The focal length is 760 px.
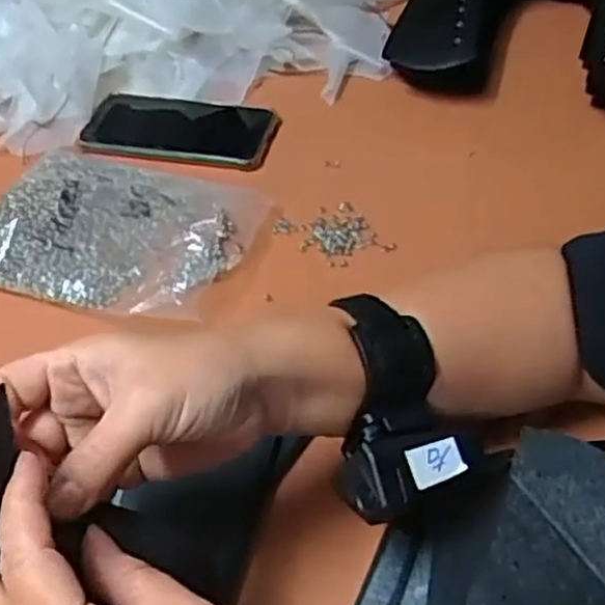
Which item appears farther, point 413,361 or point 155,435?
point 413,361

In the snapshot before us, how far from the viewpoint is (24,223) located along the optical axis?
0.546m

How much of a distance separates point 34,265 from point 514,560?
0.368 m

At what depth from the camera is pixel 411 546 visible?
0.382 metres

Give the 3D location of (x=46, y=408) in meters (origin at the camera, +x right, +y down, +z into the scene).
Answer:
(-0.108, 0.045, 0.316)

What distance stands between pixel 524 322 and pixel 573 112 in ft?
0.954

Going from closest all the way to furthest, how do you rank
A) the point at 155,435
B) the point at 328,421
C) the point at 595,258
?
the point at 155,435, the point at 328,421, the point at 595,258

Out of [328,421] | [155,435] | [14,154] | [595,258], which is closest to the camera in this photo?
[155,435]

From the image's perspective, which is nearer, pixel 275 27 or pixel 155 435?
pixel 155 435

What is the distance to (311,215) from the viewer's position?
663mm

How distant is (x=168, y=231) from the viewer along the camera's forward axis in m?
0.561

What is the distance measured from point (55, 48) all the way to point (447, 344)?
1.444ft

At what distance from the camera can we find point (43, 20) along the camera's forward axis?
0.686m

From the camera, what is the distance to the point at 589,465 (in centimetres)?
37.8

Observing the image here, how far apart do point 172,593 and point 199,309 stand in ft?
0.865

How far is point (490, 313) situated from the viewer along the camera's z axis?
404 mm

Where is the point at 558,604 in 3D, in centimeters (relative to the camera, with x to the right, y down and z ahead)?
(11.5, 13.6, 34.9)

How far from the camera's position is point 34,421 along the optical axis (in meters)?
0.312

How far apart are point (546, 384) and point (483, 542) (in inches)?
3.50

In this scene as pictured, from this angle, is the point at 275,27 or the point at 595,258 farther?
the point at 275,27

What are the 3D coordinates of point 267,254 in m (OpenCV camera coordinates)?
(-0.026, -0.034, 0.543)

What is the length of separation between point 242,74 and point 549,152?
0.269 metres

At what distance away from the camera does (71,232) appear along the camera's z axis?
548 millimetres
